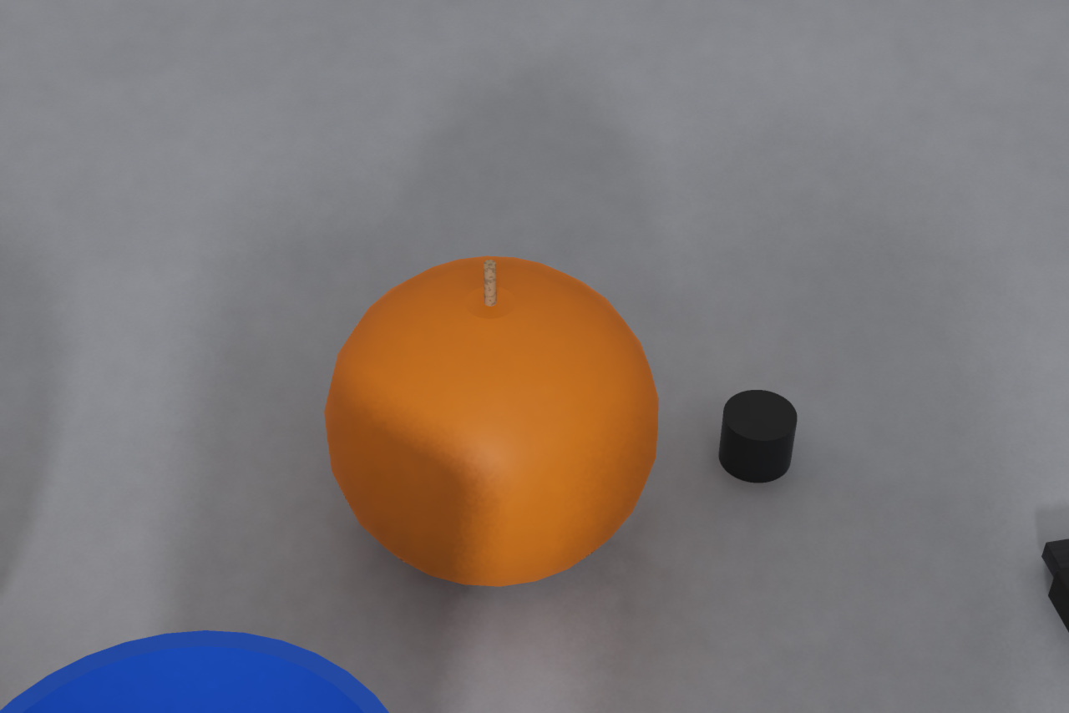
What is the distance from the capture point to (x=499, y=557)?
0.34 meters

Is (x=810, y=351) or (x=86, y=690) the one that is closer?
(x=86, y=690)

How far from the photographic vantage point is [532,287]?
1.126 feet

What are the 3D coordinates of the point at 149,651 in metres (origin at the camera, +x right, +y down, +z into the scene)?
(-0.057, 0.044, 0.246)

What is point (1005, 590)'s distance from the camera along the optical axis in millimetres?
368

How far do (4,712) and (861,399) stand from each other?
241 millimetres

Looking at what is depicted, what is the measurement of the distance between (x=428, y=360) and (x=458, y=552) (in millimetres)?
40

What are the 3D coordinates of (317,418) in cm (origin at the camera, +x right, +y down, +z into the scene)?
(-5.4, 1.5, 40.8)

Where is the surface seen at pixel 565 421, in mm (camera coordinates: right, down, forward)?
(6, 13, 328)

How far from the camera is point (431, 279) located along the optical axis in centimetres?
34.8

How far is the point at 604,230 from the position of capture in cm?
46.6

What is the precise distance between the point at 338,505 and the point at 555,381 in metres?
0.08

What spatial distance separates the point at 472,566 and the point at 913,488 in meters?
0.12

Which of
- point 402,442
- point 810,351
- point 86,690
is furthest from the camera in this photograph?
point 810,351

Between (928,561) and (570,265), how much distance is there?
0.438ft

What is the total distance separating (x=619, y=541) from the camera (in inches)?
14.91

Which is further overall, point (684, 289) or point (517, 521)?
point (684, 289)

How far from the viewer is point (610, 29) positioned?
0.55 metres

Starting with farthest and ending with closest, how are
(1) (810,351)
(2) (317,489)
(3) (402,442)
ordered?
1. (1) (810,351)
2. (2) (317,489)
3. (3) (402,442)

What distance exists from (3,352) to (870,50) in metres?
0.29

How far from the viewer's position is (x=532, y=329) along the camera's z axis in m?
0.33

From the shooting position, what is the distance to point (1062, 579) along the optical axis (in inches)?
14.12
